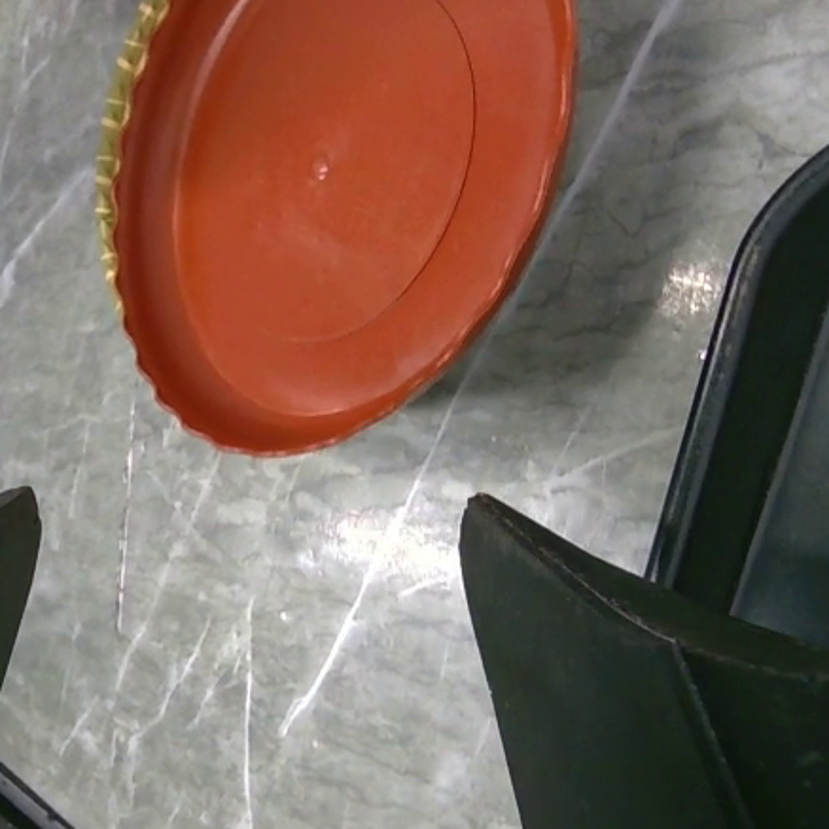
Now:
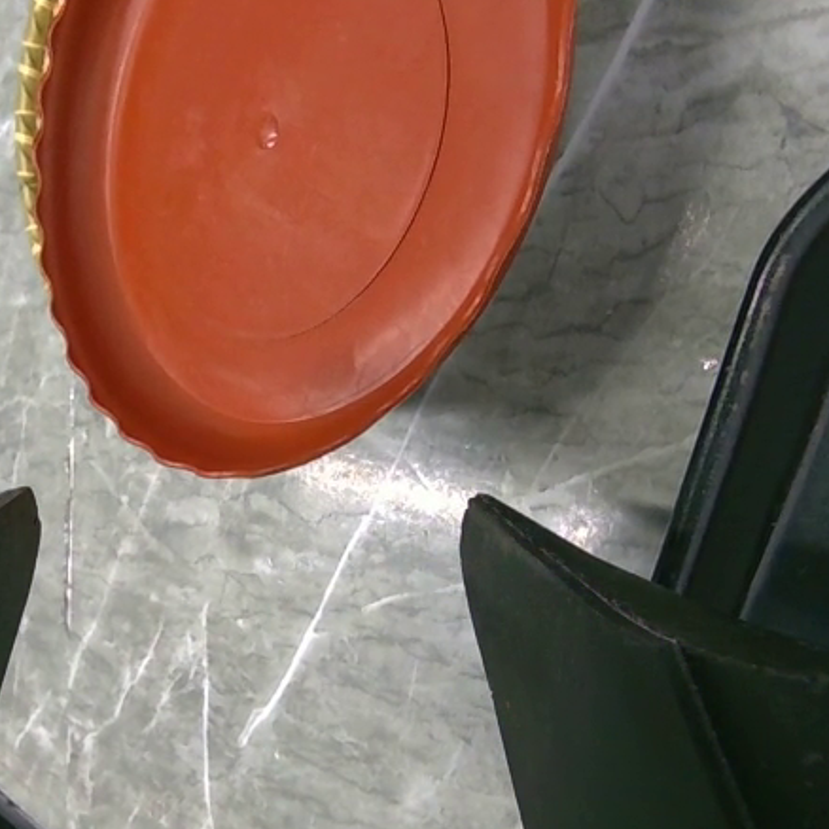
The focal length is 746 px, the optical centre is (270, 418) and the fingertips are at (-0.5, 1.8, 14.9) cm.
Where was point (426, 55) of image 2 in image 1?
[456, 97]
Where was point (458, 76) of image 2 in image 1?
[483, 113]
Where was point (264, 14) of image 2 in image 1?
[318, 70]
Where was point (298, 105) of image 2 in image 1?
[345, 143]
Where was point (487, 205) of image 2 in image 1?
[507, 216]
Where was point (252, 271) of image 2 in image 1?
[304, 284]
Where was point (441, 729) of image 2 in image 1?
[471, 707]
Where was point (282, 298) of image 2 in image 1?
[331, 305]
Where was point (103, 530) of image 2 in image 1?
[156, 536]
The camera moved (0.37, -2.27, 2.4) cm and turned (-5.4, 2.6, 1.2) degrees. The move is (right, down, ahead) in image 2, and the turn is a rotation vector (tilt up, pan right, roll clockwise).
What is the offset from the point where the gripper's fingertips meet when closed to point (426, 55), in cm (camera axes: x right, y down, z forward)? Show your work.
In image 1: (456, 97)
Lens distortion: small
With the camera's turn undone = (456, 97) rotated by (5.4, -2.6, -1.2) degrees = (421, 10)
Shift in y = 10 − 55 = -45 px
Pixels from centre = 10 − 418 = -408 px
Depth = (focal length × move down − pixels from centre × move ahead) / shift = (746 × (-2.27) − (-408) × 2.4) / (-45) = (-1693.42 − (-979.2)) / (-45) = -714.22 / (-45) = 15.9 cm
Right of the camera = (x − centre x) × depth / focal length = (426 − 270) × 15.9 / 746 = 3.3 cm
Down from the camera = (y − centre y) × depth / focal length = (55 − 418) × 15.9 / 746 = -7.7 cm
Offset = (right, down, depth) − fingertips = (3.3, -7.7, 15.9) − (-0.5, 1.8, 14.9) = (3.8, -9.5, 1.0) cm
Would closing now pinch that exact spot? no
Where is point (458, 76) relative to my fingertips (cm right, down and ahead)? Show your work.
In image 1: (483, 113)
Lens distortion: small
With the camera's turn undone = (483, 113) rotated by (5.4, -2.6, -1.2) degrees = (448, 27)
Shift in y = 27 − 76 = -49 px
Pixels from centre = 27 − 418 = -391 px
Depth = (focal length × move down − pixels from centre × move ahead) / shift = (746 × (-2.27) − (-391) × 2.4) / (-49) = (-1693.42 − (-938.4)) / (-49) = -755.02 / (-49) = 15.4 cm
Right of the camera = (x − centre x) × depth / focal length = (458 − 270) × 15.4 / 746 = 3.9 cm
Down from the camera = (y − centre y) × depth / focal length = (76 − 418) × 15.4 / 746 = -7.1 cm
Offset = (right, down, depth) − fingertips = (3.9, -7.1, 15.4) − (-0.5, 1.8, 14.9) = (4.4, -8.9, 0.5) cm
Would closing now pinch that exact spot? no
